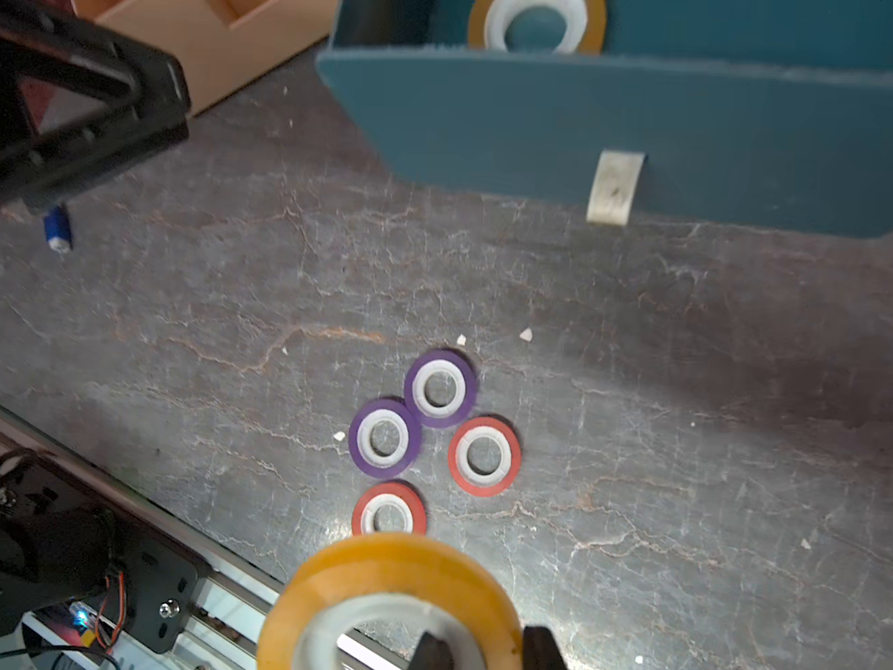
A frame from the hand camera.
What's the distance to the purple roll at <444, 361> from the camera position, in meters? About 0.333m.
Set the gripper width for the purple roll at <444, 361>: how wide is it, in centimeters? About 5.4cm.
